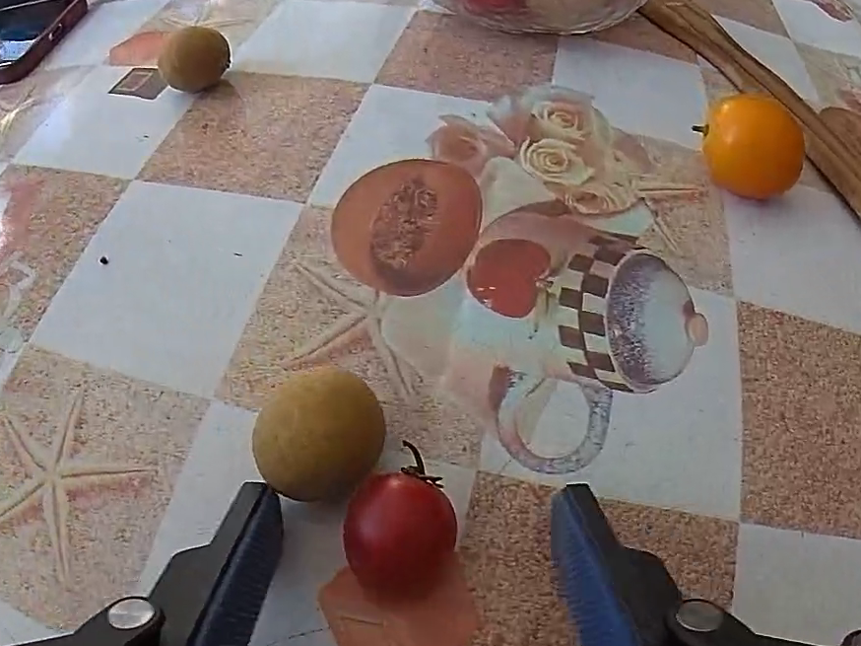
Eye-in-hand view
If the camera may only move in a straight line, which of the red fruit at x=504, y=278 or the tomato at x=400, y=523 is the longer trip to bump? the red fruit
If the photo were read like a map with north at the top, which of the tomato at x=400, y=523 or the red fruit at x=504, y=278 would be further south? the tomato
